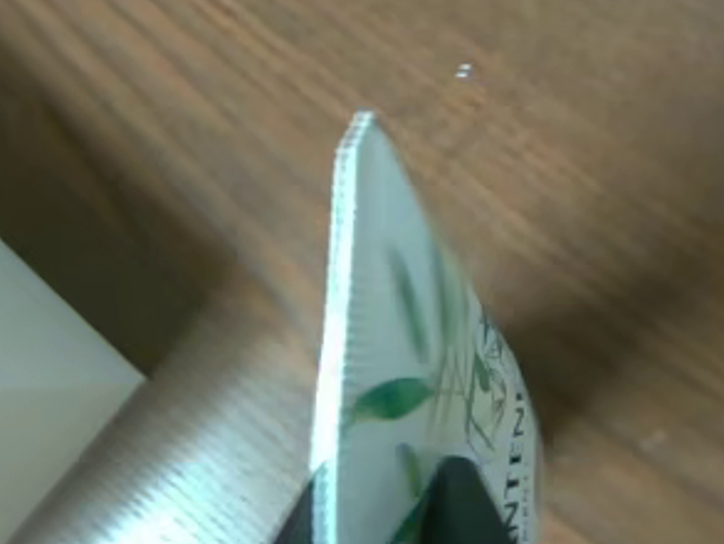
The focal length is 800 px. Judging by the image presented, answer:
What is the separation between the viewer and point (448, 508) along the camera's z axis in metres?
0.082

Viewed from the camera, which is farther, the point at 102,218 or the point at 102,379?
the point at 102,218

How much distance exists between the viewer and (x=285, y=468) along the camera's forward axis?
269 mm

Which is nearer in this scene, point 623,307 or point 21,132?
point 623,307

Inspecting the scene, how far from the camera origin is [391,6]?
0.925 ft

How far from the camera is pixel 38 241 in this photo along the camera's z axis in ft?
0.961

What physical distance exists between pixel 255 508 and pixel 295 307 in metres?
0.067

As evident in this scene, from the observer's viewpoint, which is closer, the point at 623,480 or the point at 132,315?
the point at 623,480

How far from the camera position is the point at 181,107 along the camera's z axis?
290mm

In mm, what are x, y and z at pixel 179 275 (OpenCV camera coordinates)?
(-63, 1, 283)

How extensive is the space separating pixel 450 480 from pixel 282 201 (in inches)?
7.93

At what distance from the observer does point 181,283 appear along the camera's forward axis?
0.926ft

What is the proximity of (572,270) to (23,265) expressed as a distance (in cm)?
19.0

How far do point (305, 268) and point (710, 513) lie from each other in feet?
0.493

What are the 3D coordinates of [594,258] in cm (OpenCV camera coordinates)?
(7.6, -0.5, 26.1)

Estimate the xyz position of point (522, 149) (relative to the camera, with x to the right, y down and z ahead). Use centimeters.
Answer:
(5.5, -4.2, 26.9)

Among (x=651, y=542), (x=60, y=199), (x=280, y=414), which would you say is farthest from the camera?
(x=60, y=199)

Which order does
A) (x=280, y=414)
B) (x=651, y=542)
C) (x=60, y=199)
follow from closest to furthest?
(x=651, y=542), (x=280, y=414), (x=60, y=199)

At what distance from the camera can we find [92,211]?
291 mm

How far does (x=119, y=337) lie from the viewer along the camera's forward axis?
283 mm

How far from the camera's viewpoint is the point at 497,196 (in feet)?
0.880
